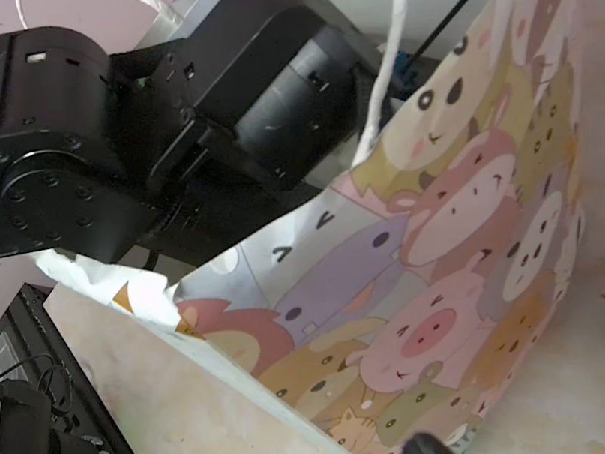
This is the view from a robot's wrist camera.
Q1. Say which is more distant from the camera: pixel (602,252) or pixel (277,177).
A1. Pixel (602,252)

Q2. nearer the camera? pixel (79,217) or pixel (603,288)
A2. Pixel (79,217)

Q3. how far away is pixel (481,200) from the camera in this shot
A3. 7.8in

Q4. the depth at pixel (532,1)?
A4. 6.8in

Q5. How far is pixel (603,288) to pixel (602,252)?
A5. 0.9in

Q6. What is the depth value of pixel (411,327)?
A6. 8.1in

